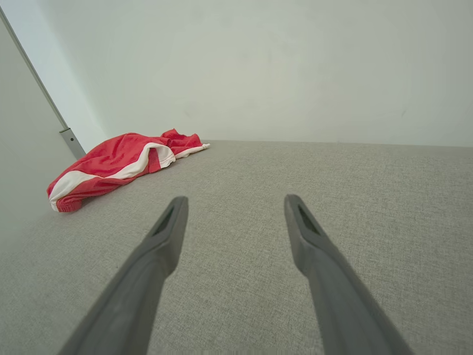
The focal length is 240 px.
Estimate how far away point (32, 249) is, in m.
0.34
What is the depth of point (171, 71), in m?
0.71
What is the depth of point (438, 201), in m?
0.22
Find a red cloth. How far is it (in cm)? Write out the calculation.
Position in the image: (133, 154)
Edge pixels: (48, 195), (178, 133)
Span in pixels = √((178 - 48)² + (195 - 133)²) = 144 px
Actual span ≈ 26.3 cm
Distance = focal length × actual span / span in pixels = 240 × 26.3 / 144 = 43.8 cm
